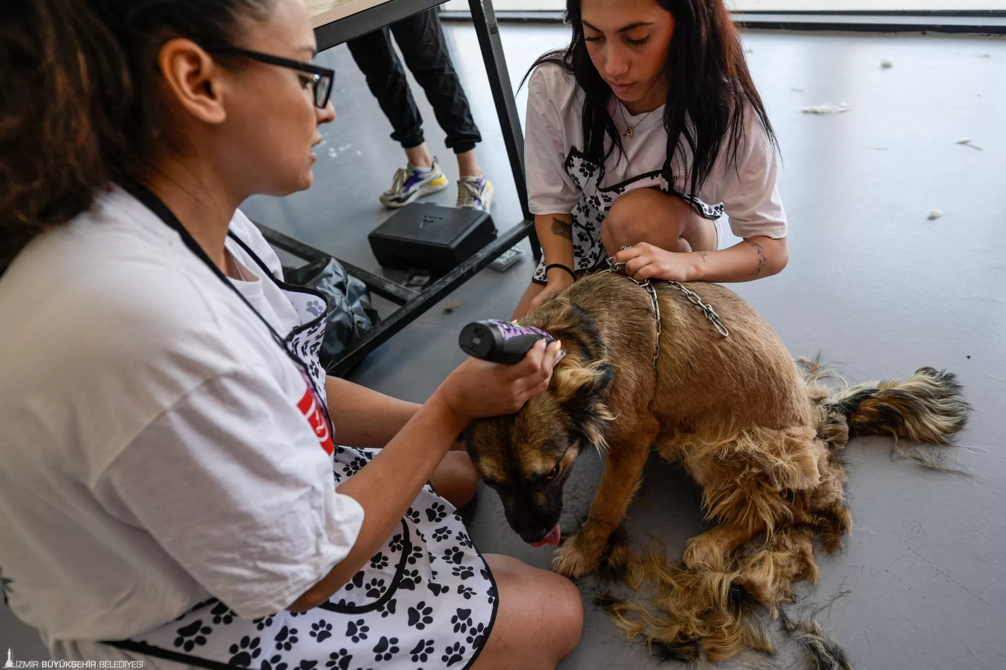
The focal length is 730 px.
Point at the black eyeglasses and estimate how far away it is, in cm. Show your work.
Position in the image: (300, 66)
Endpoints: (208, 47), (331, 85)
Span in the image = √((331 - 208)² + (85 - 47)²) = 129 px
Physical span ≈ 13.9 cm
Depth = focal length · physical span / span in the image = 730 · 13.9 / 129 = 78.7 cm
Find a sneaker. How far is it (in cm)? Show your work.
Position in the image: (413, 185)
Endpoints: (378, 199), (442, 172)
Span in the image = √((442 - 378)² + (199 - 172)²) = 69 px
Physical span ≈ 22.5 cm
Depth = focal length · physical span / span in the image = 730 · 22.5 / 69 = 238.0 cm
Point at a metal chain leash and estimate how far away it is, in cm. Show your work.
Position in the image: (656, 301)
Endpoints: (608, 264), (729, 335)
Span in the image = √((729 - 608)² + (335 - 264)²) = 140 px
Physical span ≈ 22.7 cm
Depth = focal length · physical span / span in the image = 730 · 22.7 / 140 = 118.4 cm
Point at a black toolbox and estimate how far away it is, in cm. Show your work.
Position in the image: (431, 237)
Endpoints: (370, 246), (495, 228)
Span in the image = √((495 - 370)² + (246 - 228)²) = 126 px
Physical span ≈ 34.0 cm
Depth = focal length · physical span / span in the image = 730 · 34.0 / 126 = 197.0 cm
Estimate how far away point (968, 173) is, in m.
1.83
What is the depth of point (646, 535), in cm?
126.5
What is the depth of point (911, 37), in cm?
257.1
